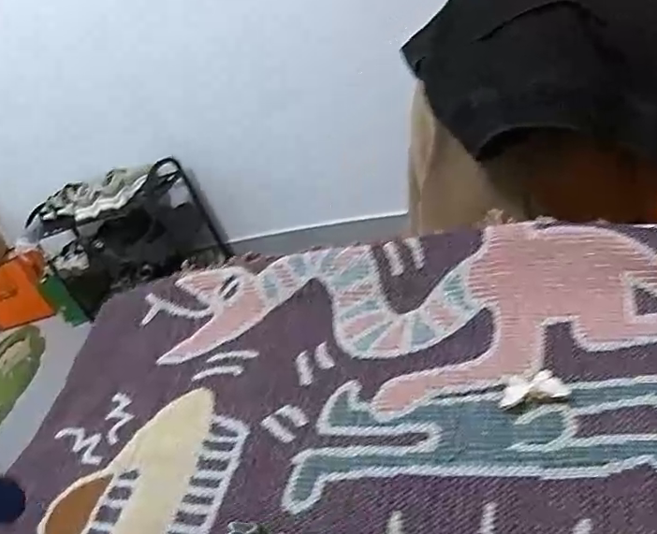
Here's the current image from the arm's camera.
Point <41, 2> lies at roughly 1.60 metres from the camera.
Comparing point <556, 244> with point <346, 18>, the nearer to the camera is point <556, 244>.
From the camera's viewpoint, the farther of point <228, 96> and point <304, 324> is point <228, 96>.
In terms of distance to the camera, between point <147, 88> and point <626, 249> the larger belongs to point <147, 88>.
In the real scene, point <228, 96> and point <556, 244> are separated by 1.52 metres, point to point.
